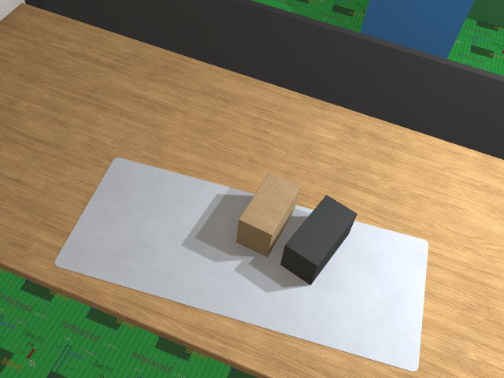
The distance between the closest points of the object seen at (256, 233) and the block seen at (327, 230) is 3 centimeters.
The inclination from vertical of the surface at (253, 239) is 0 deg.
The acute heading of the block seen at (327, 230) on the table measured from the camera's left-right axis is 54 deg.
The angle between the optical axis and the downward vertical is 37 deg.
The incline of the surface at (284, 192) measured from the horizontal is 0 deg.
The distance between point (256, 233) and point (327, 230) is 14 centimeters.
